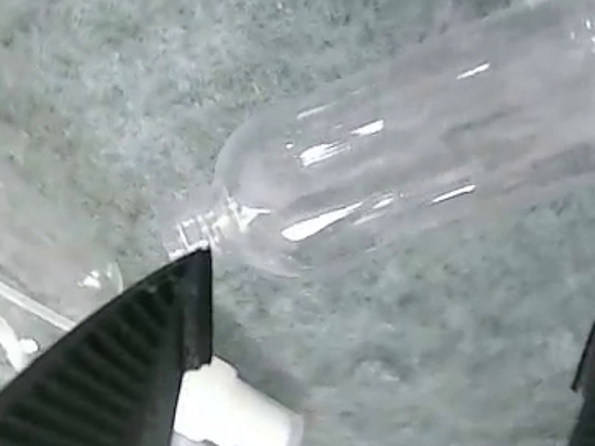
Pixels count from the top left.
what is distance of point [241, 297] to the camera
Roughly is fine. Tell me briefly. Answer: In camera coordinates, point [241, 297] has a depth of 8 inches.
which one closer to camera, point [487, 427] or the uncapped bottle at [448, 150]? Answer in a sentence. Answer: Between point [487, 427] and the uncapped bottle at [448, 150], the one more in the foreground is the uncapped bottle at [448, 150].
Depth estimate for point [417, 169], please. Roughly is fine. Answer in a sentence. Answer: The estimated depth of point [417, 169] from the camera is 8 inches.
